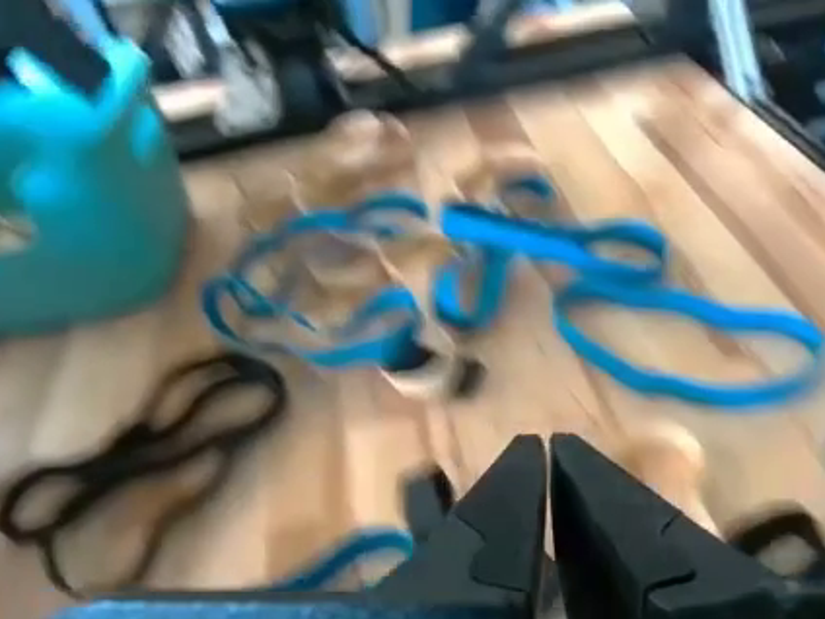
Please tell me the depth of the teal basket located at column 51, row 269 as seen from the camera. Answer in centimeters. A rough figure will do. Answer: 38 cm
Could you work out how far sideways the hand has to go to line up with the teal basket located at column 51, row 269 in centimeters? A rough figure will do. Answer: left: 28 cm
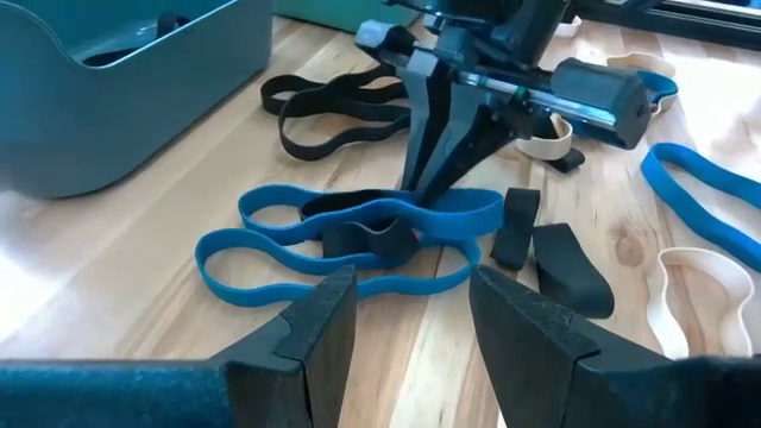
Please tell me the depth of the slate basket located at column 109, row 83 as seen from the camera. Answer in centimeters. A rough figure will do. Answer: 20 cm
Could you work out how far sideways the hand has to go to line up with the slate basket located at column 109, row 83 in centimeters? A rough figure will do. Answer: left: 16 cm
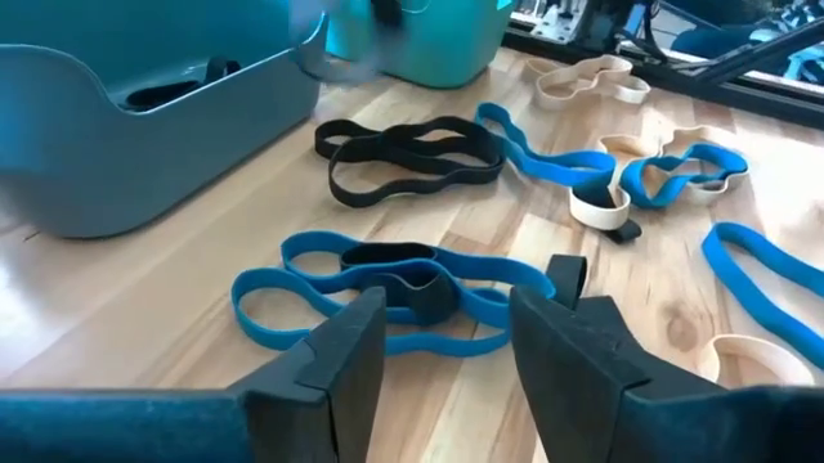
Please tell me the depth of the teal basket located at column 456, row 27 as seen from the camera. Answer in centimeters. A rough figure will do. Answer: 39 cm
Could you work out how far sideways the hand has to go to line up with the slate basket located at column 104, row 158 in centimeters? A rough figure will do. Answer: left: 17 cm
